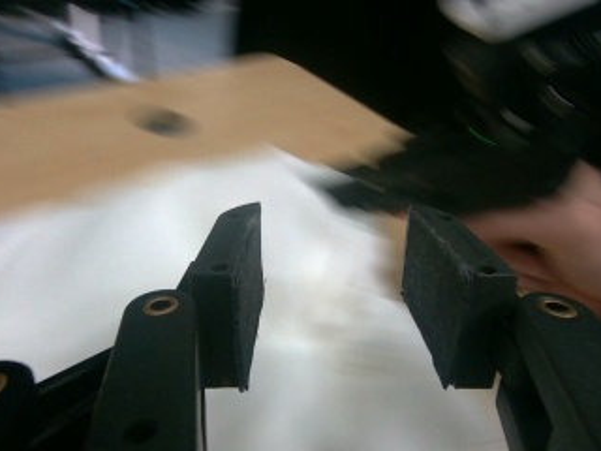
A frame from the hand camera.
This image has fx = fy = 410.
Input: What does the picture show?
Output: A blurry view past two black gripper jaws shows a white sheet on a light wooden surface, with a dark device and part of a hand at the right.
Input: How far away does the cloth at (85, 282) sit from the point where this was shot? Reply in plain English.
Output: It's 251 millimeters away.
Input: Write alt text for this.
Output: Open black gripper jaws over a blurry white sheet on a wooden table.
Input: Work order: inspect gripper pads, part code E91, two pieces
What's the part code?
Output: E91
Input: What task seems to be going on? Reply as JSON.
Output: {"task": "possibly handling a white sheet on a table", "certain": false}
